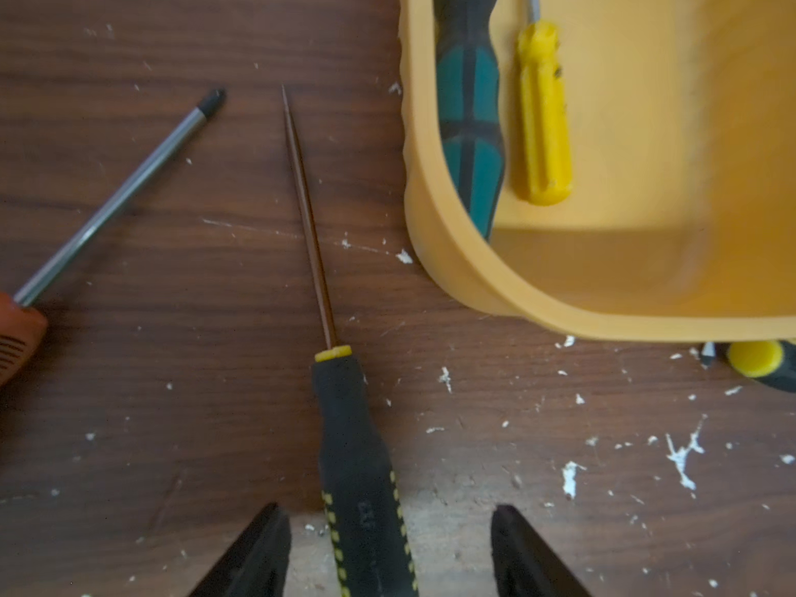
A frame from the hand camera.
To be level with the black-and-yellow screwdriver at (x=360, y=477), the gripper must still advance 0.5 in.
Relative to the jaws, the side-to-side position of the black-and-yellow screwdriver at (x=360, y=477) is 0.3 in left.
